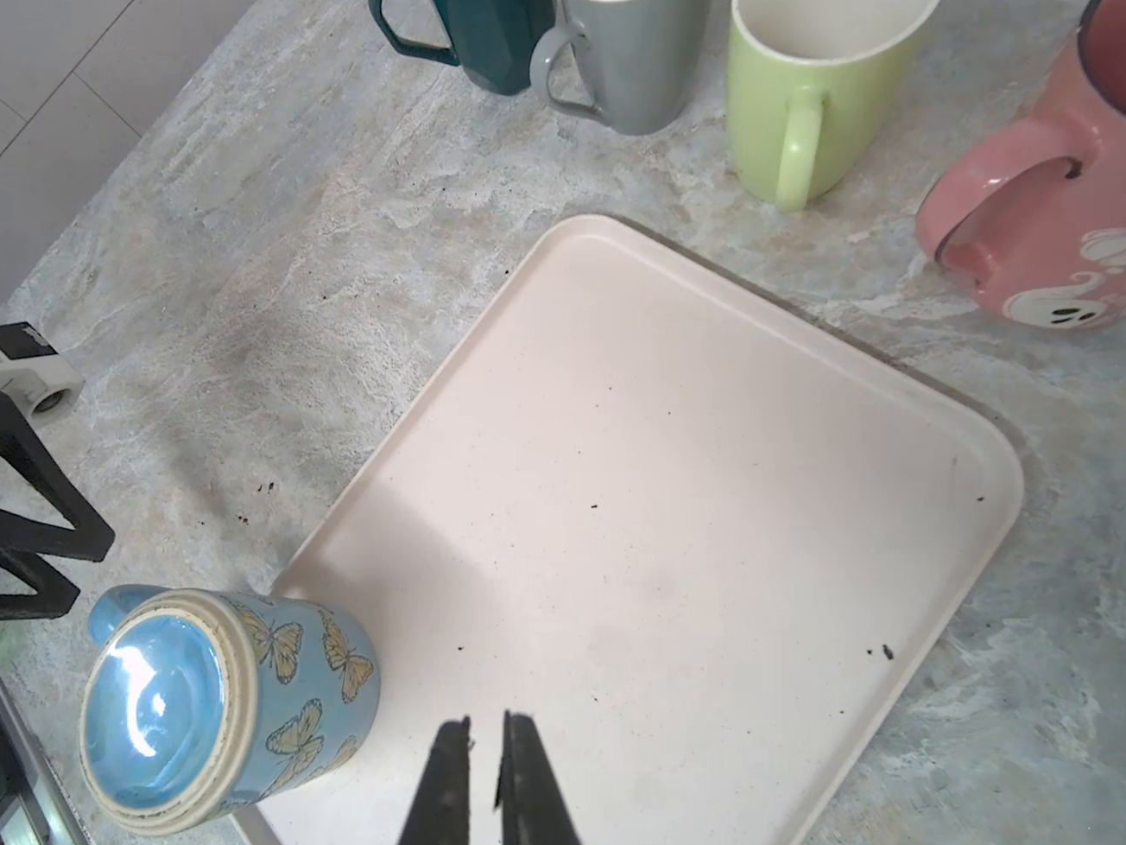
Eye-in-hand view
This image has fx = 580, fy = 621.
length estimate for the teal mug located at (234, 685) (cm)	12.8
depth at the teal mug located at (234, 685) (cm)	22.1
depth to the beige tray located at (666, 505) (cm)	30.4
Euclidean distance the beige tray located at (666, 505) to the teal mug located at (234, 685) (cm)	21.4
